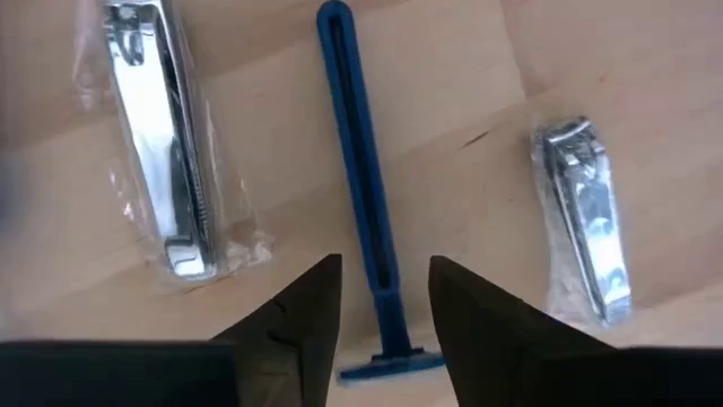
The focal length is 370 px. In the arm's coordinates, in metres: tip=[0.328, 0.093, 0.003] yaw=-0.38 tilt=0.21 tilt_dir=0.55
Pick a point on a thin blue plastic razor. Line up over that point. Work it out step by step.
Thin blue plastic razor: at (364, 193)
Going straight down, the gripper lands at: (388, 260)
Offset right in the image ≈ -0.008 m
Offset up in the image ≈ 0.020 m
Image right, in the arm's axes = (cos(yaw), sin(yaw)) = (cos(-0.38), sin(-0.38)) = (0.929, -0.371)
Image up, in the arm's axes = (-sin(yaw), cos(yaw)) = (0.371, 0.929)
Move = offset right * image right + offset up * image up = -0.008 * (0.929, -0.371) + 0.020 * (0.371, 0.929) = (0.000, 0.022) m
Goal = tip + move = (0.328, 0.093) + (0.000, 0.022) = (0.328, 0.115) m
Distance to move = sqrt(0.000^2 + 0.022^2) = 0.022 m
Lined up before moving (within 0.02 m)? 0.022 >= 0.02, so no
